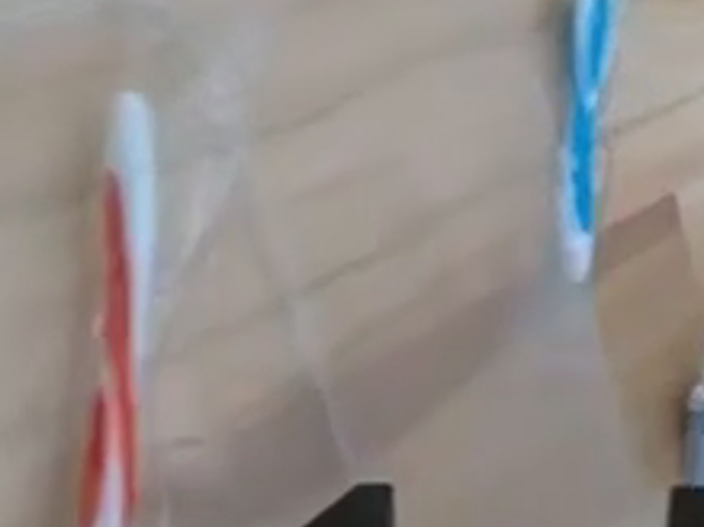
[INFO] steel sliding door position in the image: Not found
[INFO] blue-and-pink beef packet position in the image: No blue-and-pink beef packet in this image
